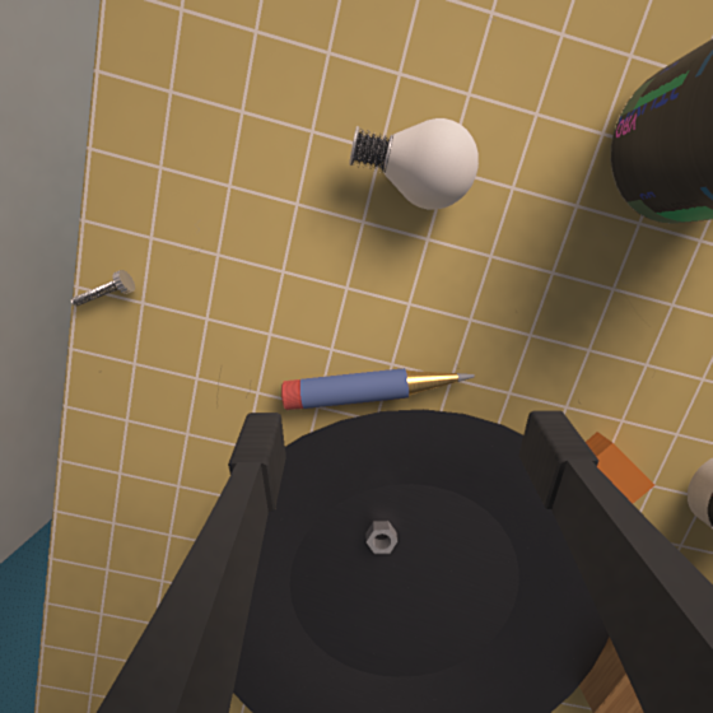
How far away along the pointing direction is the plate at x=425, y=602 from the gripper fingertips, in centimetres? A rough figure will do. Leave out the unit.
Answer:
7
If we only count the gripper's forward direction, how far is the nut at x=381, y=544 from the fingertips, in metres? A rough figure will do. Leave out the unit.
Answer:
0.08
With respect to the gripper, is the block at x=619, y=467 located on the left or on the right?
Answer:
right
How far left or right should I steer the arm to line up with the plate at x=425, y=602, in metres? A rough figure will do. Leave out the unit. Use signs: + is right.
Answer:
+0.03
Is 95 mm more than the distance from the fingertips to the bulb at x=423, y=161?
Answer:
nope
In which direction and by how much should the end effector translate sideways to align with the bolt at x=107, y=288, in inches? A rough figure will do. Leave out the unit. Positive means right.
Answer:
-6
